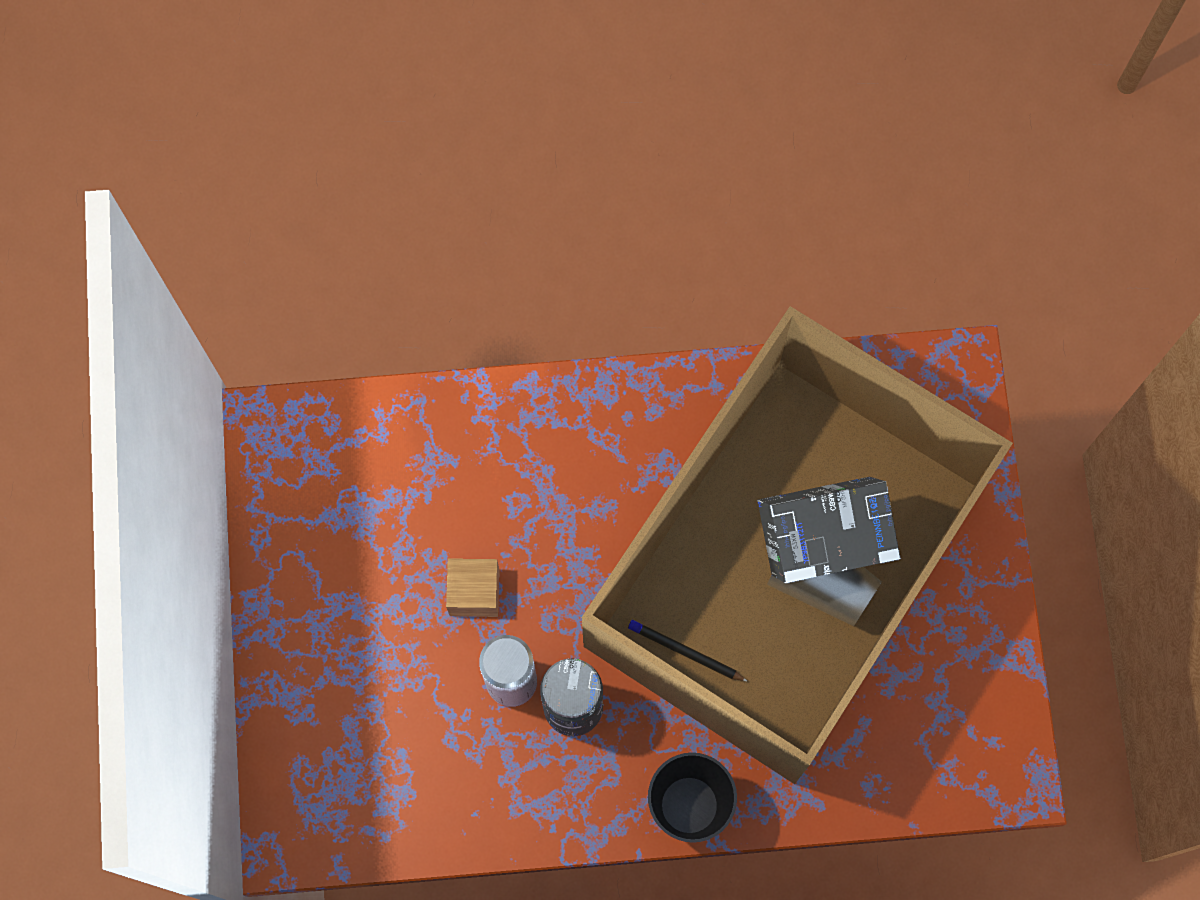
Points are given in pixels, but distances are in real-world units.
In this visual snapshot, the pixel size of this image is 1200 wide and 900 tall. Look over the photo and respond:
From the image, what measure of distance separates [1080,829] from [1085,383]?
61.9cm

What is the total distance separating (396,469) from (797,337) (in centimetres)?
45.0

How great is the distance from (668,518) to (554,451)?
0.169 metres

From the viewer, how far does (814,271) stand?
308.5cm

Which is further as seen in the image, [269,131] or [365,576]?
[269,131]

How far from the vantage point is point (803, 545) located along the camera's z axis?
2.142 metres

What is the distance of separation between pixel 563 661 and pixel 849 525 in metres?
0.313

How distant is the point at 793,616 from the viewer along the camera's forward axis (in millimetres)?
2273

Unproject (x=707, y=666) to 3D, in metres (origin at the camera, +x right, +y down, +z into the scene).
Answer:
(0.111, 0.225, 2.252)

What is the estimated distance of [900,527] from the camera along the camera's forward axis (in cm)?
229.7

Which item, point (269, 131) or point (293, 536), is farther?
point (269, 131)

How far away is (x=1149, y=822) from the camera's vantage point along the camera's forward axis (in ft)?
9.244

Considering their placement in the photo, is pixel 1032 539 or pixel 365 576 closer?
pixel 365 576

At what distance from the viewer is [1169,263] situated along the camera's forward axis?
308.7 centimetres

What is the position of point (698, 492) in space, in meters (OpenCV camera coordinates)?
(0.105, 0.045, 2.308)

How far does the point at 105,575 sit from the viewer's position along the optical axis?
5.677ft

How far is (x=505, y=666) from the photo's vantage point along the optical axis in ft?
6.983
